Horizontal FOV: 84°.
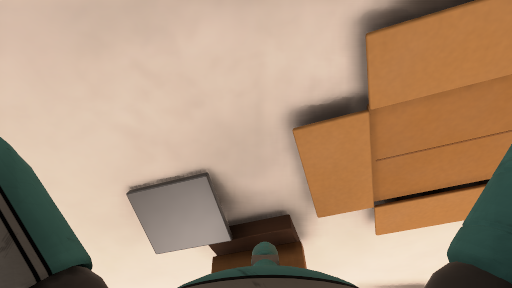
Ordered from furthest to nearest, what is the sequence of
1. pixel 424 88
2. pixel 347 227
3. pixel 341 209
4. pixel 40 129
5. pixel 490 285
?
pixel 347 227, pixel 341 209, pixel 40 129, pixel 424 88, pixel 490 285

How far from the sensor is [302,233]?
0.360m

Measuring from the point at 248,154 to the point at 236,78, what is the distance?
8.0 cm

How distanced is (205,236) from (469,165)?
26.8cm

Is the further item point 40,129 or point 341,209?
point 341,209

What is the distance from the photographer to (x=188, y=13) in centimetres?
18.0

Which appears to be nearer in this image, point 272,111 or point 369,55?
point 369,55

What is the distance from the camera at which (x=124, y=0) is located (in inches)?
6.85

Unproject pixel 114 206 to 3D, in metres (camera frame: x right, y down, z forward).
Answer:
(-0.156, 0.069, 0.312)

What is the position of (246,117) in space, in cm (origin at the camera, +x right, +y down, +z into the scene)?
(-0.8, -2.2, 23.6)

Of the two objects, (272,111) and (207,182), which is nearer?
(272,111)

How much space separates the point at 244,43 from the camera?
0.636ft

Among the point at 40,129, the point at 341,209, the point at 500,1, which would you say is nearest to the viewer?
the point at 500,1

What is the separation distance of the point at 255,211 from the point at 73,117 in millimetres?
202

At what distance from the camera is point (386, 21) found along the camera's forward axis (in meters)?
0.186

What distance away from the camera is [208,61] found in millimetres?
202

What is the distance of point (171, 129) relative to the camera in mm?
242

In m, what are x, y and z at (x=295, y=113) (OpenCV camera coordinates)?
(0.033, -0.025, 0.234)

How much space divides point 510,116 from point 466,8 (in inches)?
4.68

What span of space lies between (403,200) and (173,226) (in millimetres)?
241

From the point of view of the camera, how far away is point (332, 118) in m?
0.220

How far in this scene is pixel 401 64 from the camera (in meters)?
0.188

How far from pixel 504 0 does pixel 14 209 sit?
0.240 m
